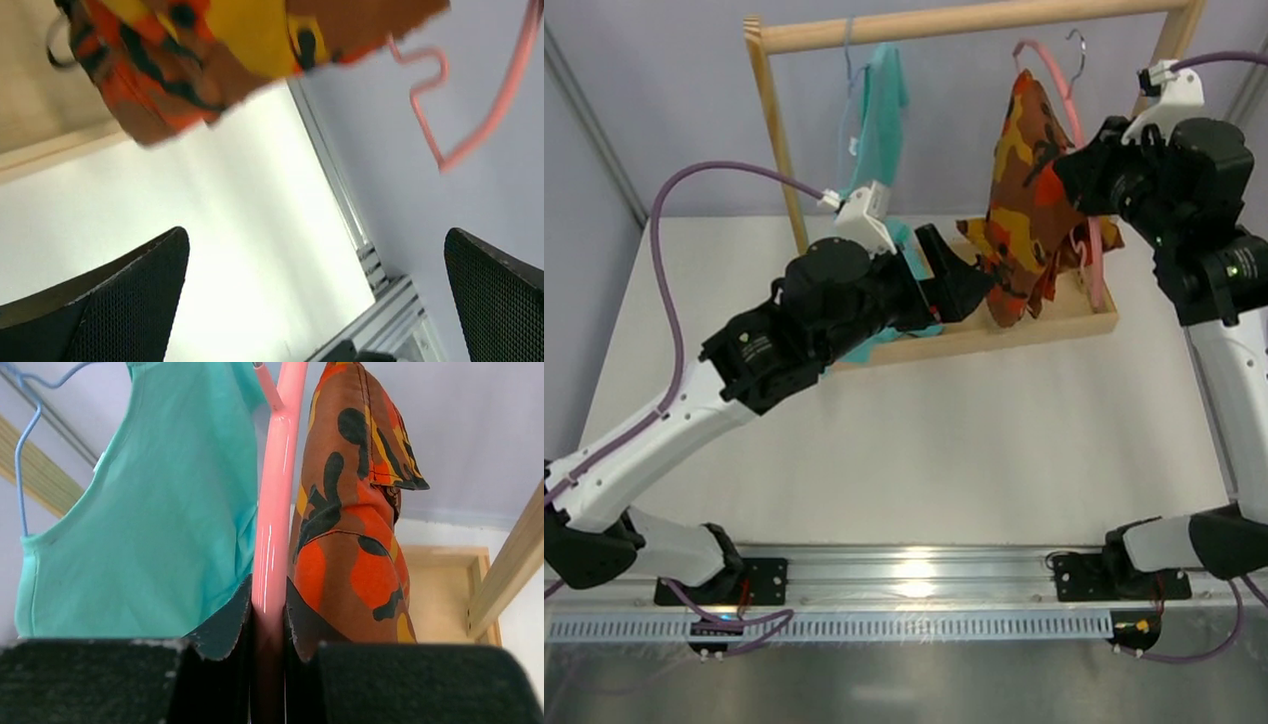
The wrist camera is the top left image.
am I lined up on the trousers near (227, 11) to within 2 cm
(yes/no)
No.
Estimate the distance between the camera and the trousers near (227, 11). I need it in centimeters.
26.2
